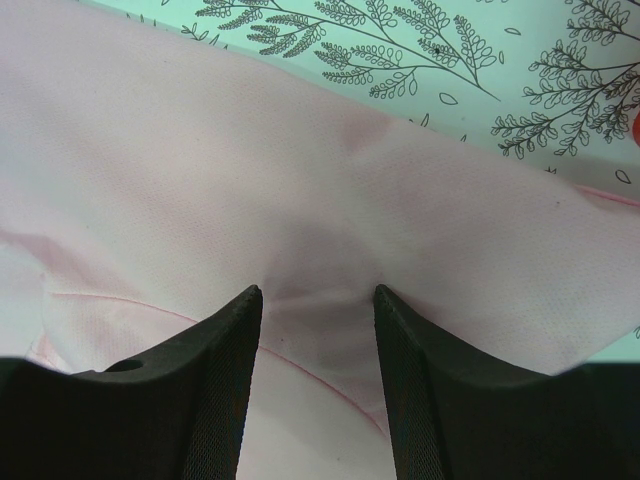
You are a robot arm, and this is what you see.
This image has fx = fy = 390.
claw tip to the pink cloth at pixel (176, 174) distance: 7.7 cm
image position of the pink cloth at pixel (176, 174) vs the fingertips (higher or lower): higher
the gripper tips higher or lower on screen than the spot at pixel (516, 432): higher
